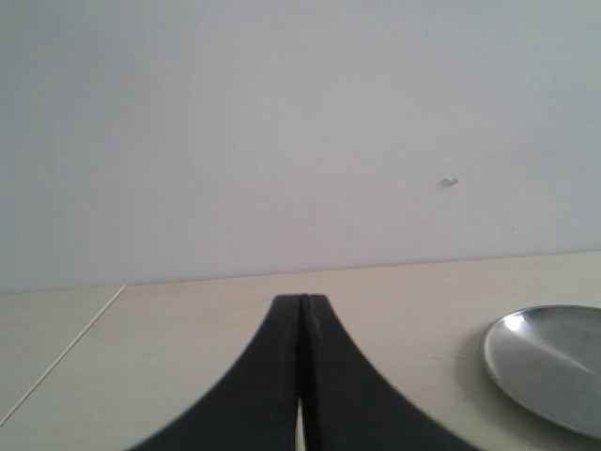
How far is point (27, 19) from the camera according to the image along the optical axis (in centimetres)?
58.6

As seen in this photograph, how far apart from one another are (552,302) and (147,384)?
18.56 inches

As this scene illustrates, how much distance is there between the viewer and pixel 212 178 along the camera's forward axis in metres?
0.653

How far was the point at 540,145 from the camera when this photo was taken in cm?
62.2

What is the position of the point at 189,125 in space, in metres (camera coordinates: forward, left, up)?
(0.628, 0.149, 0.107)

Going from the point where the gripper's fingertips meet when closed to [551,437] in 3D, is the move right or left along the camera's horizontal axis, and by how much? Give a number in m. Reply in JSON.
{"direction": "right", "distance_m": 0.198}

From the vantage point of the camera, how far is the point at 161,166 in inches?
25.57

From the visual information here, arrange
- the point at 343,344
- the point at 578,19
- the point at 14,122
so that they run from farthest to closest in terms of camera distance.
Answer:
the point at 14,122 → the point at 578,19 → the point at 343,344

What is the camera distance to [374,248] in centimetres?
68.4

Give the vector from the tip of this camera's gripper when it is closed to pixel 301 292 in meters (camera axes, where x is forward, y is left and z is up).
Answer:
(0.524, -0.002, -0.091)

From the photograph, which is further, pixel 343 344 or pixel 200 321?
pixel 200 321

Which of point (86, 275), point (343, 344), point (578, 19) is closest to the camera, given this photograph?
point (343, 344)

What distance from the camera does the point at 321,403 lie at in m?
0.071

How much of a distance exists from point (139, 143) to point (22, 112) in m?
0.159

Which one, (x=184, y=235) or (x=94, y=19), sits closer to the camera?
(x=94, y=19)

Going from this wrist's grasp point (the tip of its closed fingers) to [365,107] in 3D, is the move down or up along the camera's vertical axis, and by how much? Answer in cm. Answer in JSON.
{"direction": "up", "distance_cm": 16.0}

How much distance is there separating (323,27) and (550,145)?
1.112 feet

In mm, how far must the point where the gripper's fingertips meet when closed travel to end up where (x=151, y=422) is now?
374

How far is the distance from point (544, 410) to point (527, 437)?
0.100 feet

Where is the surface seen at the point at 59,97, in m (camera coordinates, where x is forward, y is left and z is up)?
(0.620, 0.318, 0.142)

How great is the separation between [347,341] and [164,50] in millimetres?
579

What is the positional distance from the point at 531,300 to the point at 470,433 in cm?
24.7

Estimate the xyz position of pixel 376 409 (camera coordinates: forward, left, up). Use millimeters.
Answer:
(69, -11, -30)

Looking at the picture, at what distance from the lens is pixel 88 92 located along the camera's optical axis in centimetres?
61.7

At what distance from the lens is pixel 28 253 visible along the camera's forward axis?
2.314 feet

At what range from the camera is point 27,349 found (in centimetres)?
56.7
